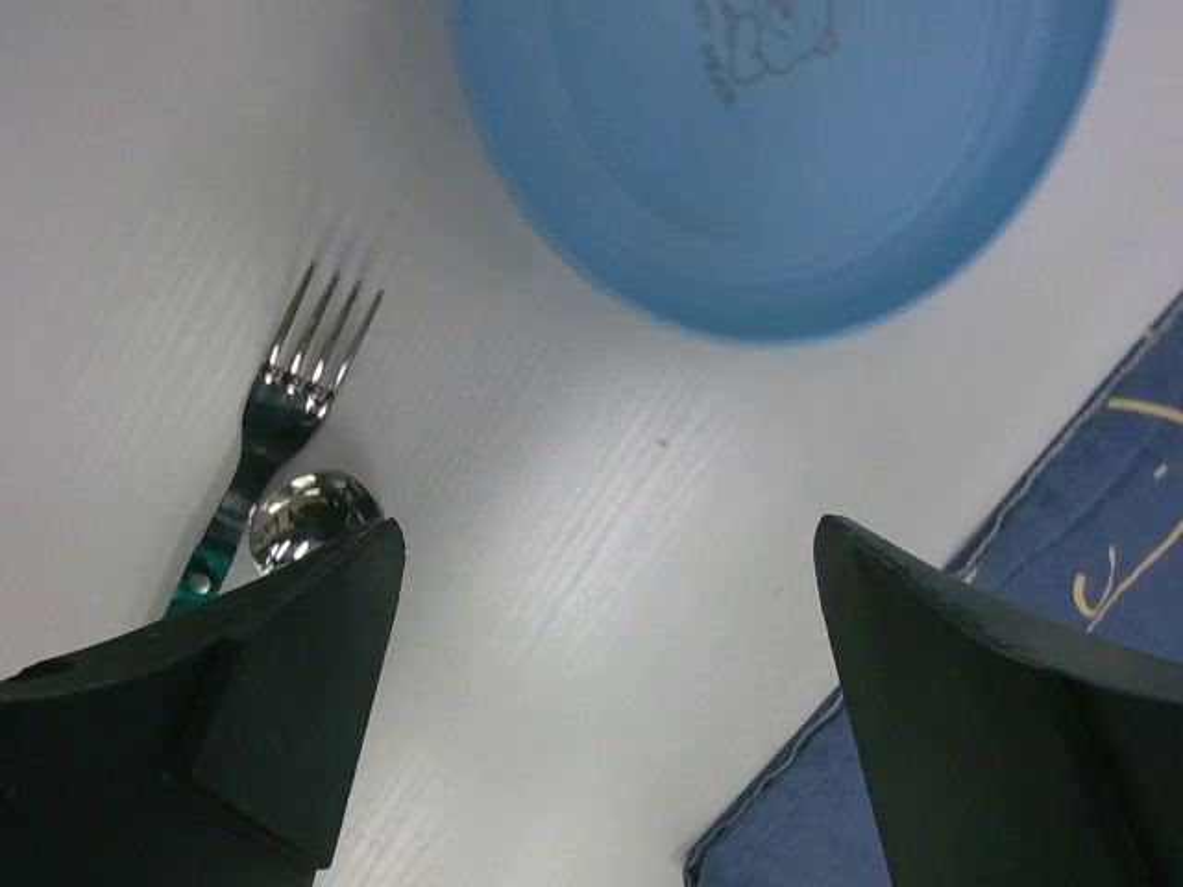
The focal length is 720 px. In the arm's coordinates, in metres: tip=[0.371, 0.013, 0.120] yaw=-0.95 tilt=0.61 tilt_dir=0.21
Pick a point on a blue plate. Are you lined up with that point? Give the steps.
Blue plate: at (758, 167)
Where the gripper would land if it went straight down: (527, 410)
Offset right in the picture ≈ 0.077 m
Offset up in the picture ≈ 0.077 m
Picture right, in the arm's axes = (cos(yaw), sin(yaw)) = (cos(-0.95), sin(-0.95)) = (0.582, -0.813)
Picture up, in the arm's axes = (-sin(yaw), cos(yaw)) = (0.813, 0.582)
Move = offset right · picture right + offset up · picture up = 0.077 · (0.582, -0.813) + 0.077 · (0.813, 0.582) = (0.107, -0.018) m
New position = tip + move = (0.371, 0.013) + (0.107, -0.018) = (0.478, -0.005) m
Length of the move = √(0.107² + (-0.018)²) = 0.109 m
Lined up (within 0.02 m)? 0.109 ≥ 0.02, so no
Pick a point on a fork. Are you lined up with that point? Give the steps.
Fork: at (289, 398)
Where the gripper would land if it went straight down: (527, 410)
Offset right in the picture ≈ -0.075 m
Offset up in the picture ≈ 0.011 m
Picture right, in the arm's axes = (cos(yaw), sin(yaw)) = (cos(-0.95), sin(-0.95)) = (0.582, -0.813)
Picture up, in the arm's axes = (-sin(yaw), cos(yaw)) = (0.813, 0.582)
Move = offset right · picture right + offset up · picture up = -0.075 · (0.582, -0.813) + 0.011 · (0.813, 0.582) = (-0.035, 0.067) m
New position = tip + move = (0.371, 0.013) + (-0.035, 0.067) = (0.336, 0.080) m
Length of the move = √((-0.035)² + 0.067²) = 0.076 m
Lined up (within 0.02 m)? 0.076 ≥ 0.02, so no
